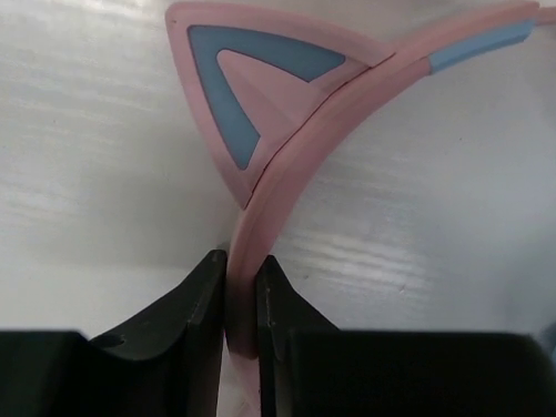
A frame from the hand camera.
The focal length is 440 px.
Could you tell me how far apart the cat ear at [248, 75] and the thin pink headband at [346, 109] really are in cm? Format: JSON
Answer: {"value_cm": 2.5}
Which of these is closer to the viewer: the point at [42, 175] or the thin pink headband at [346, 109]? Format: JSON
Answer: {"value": "thin pink headband at [346, 109]"}
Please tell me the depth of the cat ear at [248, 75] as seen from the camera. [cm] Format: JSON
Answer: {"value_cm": 10.6}
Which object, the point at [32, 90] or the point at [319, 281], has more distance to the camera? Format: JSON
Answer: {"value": "point at [319, 281]"}
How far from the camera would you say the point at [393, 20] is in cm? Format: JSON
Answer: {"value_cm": 13.0}
